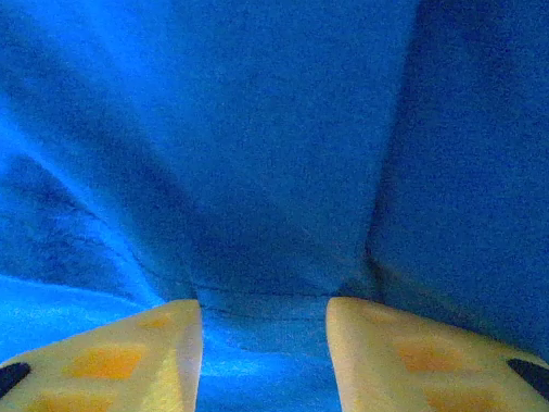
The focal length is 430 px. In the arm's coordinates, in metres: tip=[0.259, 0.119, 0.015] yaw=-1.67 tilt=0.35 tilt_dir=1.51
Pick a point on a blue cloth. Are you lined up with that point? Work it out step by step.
Blue cloth: pixel (260, 108)
Going straight down, the gripper lands at: (268, 317)
Gap right in the picture ~ -0.001 m
Gap up in the picture ~ 0.048 m
Picture right, in the arm's axes = (cos(yaw), sin(yaw)) = (cos(-1.67), sin(-1.67)) = (-0.099, -0.995)
Picture up, in the arm's axes = (-sin(yaw), cos(yaw)) = (0.995, -0.099)
Move = gap right * picture right + gap up * picture up = -0.001 * (-0.099, -0.995) + 0.048 * (0.995, -0.099) = (0.048, -0.004) m
New position = tip + move = (0.259, 0.119) + (0.048, -0.004) = (0.307, 0.115) m
Length of the move = sqrt(0.048**2 + (-0.004)**2) = 0.048 m
Lined up (within 0.02 m)? 0.048 >= 0.02, so no
